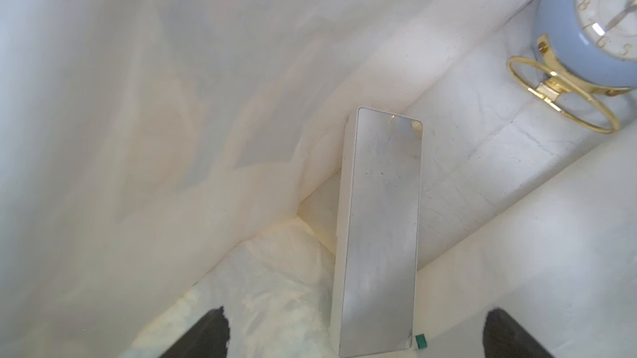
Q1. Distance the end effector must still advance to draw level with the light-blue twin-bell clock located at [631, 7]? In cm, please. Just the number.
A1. 13.0

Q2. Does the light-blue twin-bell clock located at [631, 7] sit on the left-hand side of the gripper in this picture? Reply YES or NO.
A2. NO

